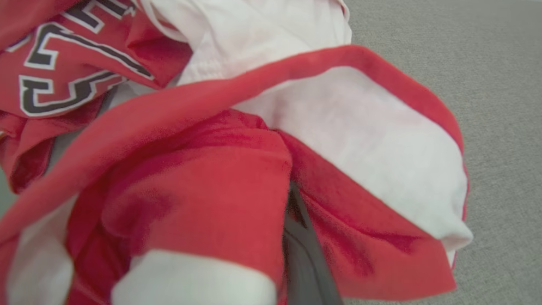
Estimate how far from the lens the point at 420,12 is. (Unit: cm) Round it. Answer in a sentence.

The point at 420,12 has a depth from the camera of 25 cm.

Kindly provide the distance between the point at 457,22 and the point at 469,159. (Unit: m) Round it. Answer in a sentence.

The distance of the point at 457,22 from the point at 469,159 is about 0.16 m.

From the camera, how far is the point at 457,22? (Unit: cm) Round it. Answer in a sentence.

The point at 457,22 has a depth from the camera of 24 cm.

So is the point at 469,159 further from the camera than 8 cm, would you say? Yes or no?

yes

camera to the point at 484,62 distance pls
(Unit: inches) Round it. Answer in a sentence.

The point at 484,62 is at a depth of 9 in.

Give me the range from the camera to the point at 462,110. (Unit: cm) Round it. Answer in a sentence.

In this image, the depth of the point at 462,110 is roughly 18 cm.

